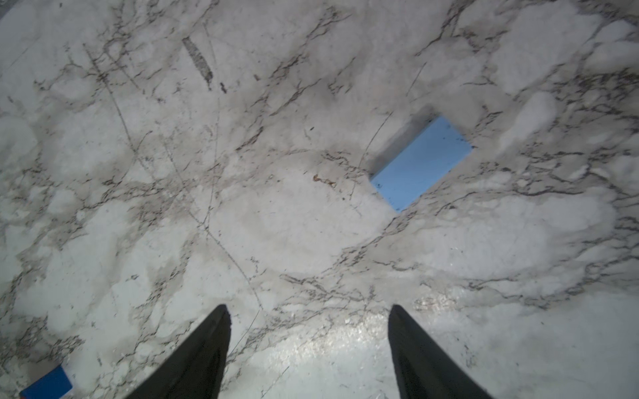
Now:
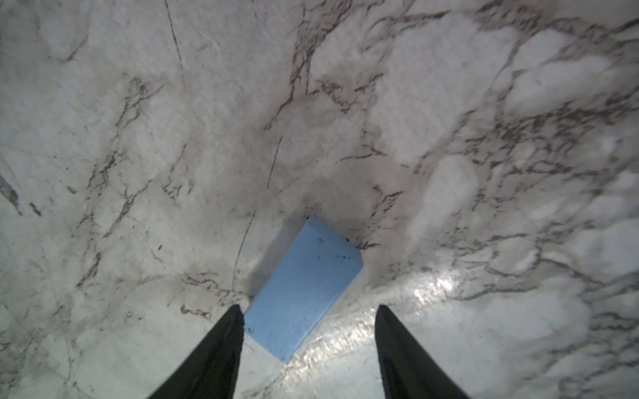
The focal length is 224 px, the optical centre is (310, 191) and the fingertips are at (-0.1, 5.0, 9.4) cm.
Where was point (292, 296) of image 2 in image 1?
[416, 164]
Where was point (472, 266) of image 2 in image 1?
[540, 171]
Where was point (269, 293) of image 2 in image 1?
[397, 164]
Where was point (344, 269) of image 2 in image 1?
[459, 149]
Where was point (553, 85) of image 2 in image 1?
[619, 55]
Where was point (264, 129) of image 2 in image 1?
[415, 55]
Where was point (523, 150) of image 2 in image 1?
[591, 95]
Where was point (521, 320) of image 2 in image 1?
[566, 215]
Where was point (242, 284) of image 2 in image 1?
[367, 164]
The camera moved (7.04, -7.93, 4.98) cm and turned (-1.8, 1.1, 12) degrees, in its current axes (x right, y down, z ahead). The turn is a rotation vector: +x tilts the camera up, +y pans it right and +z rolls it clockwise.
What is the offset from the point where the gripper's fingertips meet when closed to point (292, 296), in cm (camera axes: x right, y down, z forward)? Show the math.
Match in image 1: (416, 164)
Lens distortion: small
Corrected for the turn = (416, 164) rotated by (1.8, -1.1, -12) degrees = (403, 136)
Shift in y = 136 - 296 = -160 px
Pixels from centre = 136 - 191 = -55 px
Depth = (focal length * move down - pixels from centre * move ahead) / shift = (224 * (-7.93) - (-55) * 4.98) / (-160) = (-1776.32 - (-273.9)) / (-160) = -1502.42 / (-160) = 9.4 cm
Right of the camera ~ -0.8 cm
Down from the camera ~ 4.1 cm
From the fingertips = (right, down, depth) - fingertips = (-0.8, 4.1, 9.4) - (-0.1, 5.0, 9.4) = (-0.7, -0.9, 0.0) cm
Is that point where the fingertips would close? yes
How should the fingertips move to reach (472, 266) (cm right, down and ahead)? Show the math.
Match in image 1: (540, 171)
Lens distortion: small
Corrected for the turn = (540, 171) rotated by (1.8, -1.1, -12) degrees = (523, 118)
Shift in y = 118 - 266 = -148 px
Pixels from centre = 118 - 191 = -73 px
Depth = (focal length * move down - pixels from centre * move ahead) / shift = (224 * (-7.93) - (-73) * 4.98) / (-148) = (-1776.32 - (-363.54)) / (-148) = -1412.78 / (-148) = 9.5 cm
Right of the camera ~ 6.9 cm
Down from the camera ~ 3.0 cm
From the fingertips = (right, down, depth) - fingertips = (6.9, 3.0, 9.5) - (-0.1, 5.0, 9.4) = (7.0, -2.0, 0.1) cm
Is that point where the fingertips would close? no
